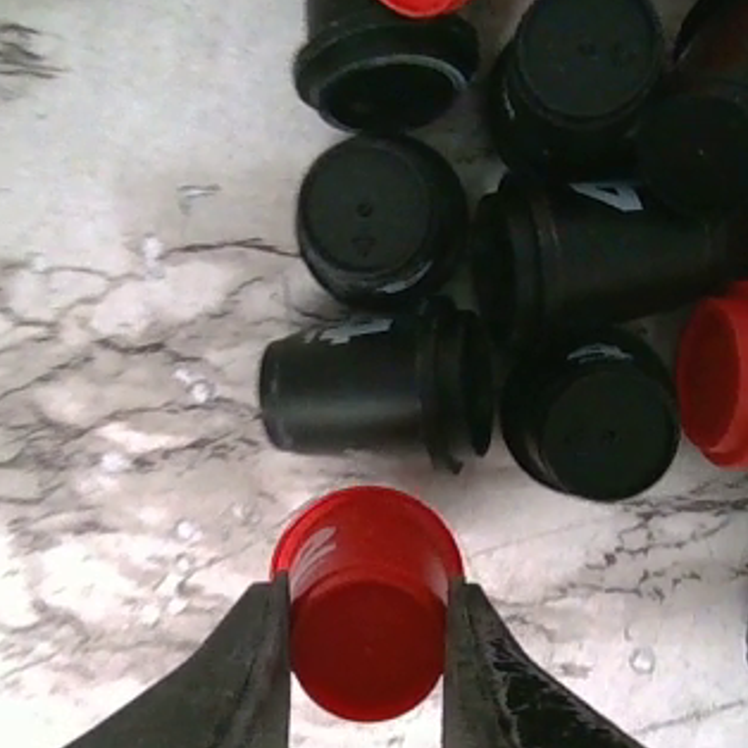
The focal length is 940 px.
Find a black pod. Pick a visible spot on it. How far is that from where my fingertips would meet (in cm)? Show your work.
Where the fingertips would meet: at (345, 609), depth ≈ 14.9 cm
Black pod: at (379, 72), depth ≈ 17.1 cm
Forward = object depth - fingertip depth = 17.1 - 14.9 = 2.2 cm
Right of the fingertips ≈ 0.5 cm
Down from the fingertips ≈ -9.6 cm
Distance = √(forward² + right² + down²) = √(2.2² + 0.5² + (-9.6)²) = 9.9 cm
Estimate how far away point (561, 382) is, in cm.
16.9
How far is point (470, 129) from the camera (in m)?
0.200
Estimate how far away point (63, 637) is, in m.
0.226
